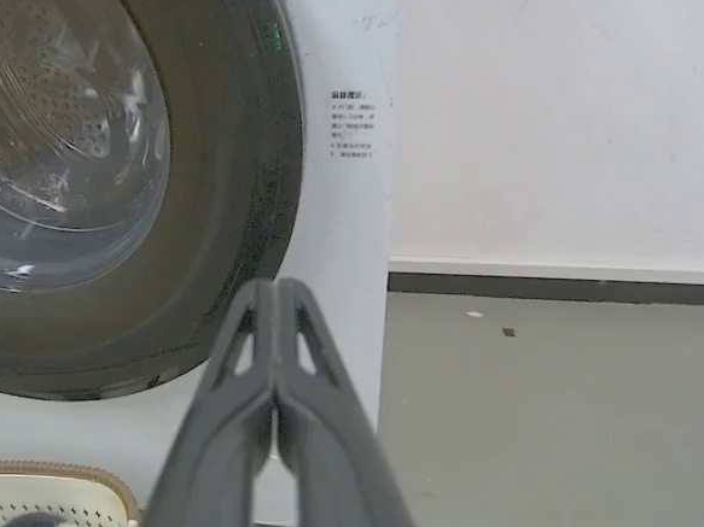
How far away from the viewer does point (342, 53) sit in centimetres? Number only.
37.8
Along the viewing direction, how far away is point (664, 224) in centimetres? Number only.
97.9
What is the depth value of point (36, 311) in centimetres? Number only.
46.7
So how far away from us is point (418, 427) in this picture in centimetres? Number only.
80.6
Range to point (608, 164) in centimetres? Number only.
93.1
From this vantage point, how far off is point (624, 122) in centimetres? Number only.
89.9
